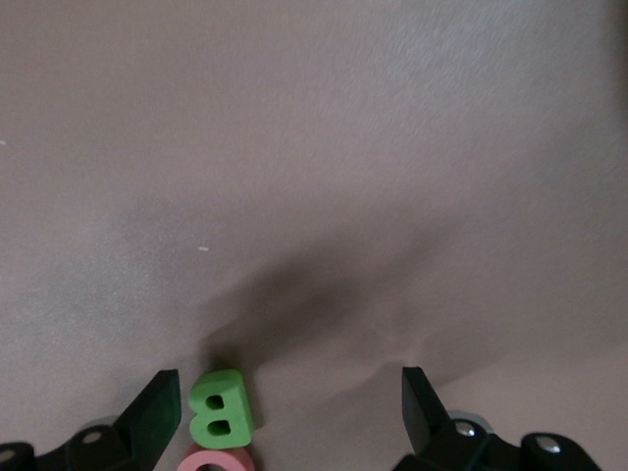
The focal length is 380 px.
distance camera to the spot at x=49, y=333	16.1 centimetres
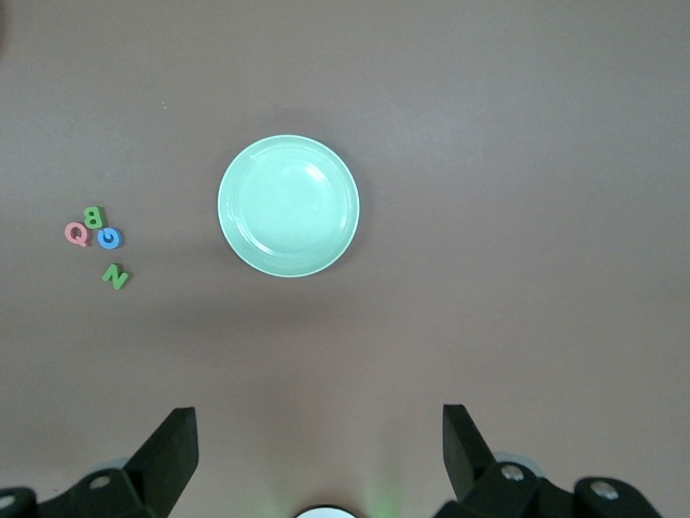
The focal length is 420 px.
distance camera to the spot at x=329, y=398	66.5 centimetres
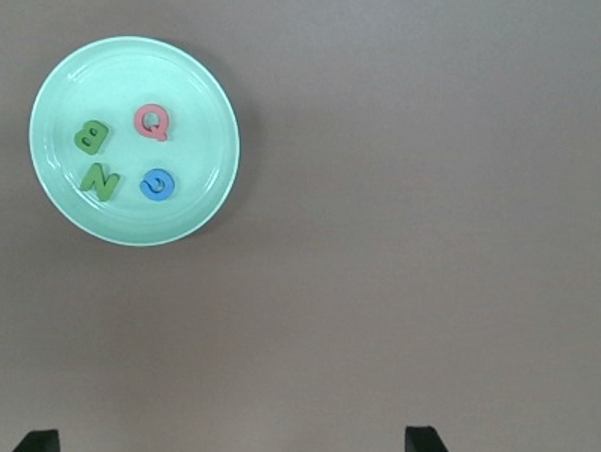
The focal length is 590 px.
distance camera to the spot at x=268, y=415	65.9 centimetres
